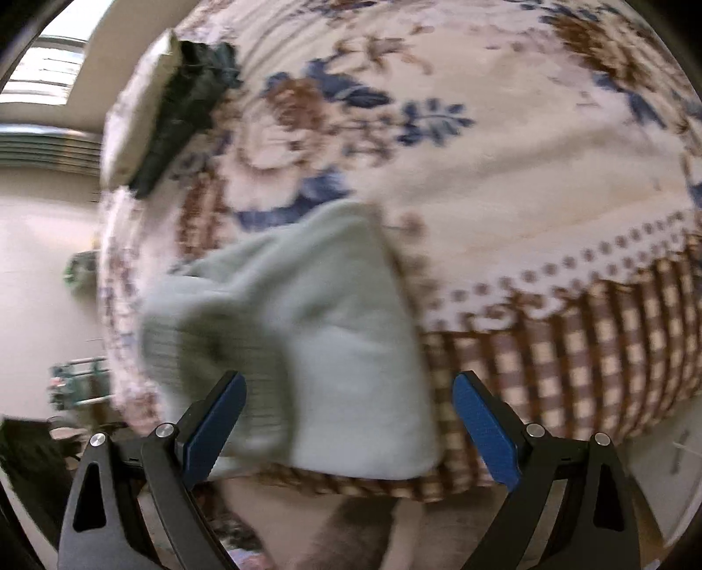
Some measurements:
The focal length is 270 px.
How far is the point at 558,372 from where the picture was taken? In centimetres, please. 15.8 cm
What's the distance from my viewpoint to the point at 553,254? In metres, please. 0.158 m
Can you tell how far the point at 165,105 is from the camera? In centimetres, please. 32.8 cm
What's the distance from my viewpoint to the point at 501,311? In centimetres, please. 18.2 cm
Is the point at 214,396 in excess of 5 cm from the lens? yes
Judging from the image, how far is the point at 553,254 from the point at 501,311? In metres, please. 0.062 m
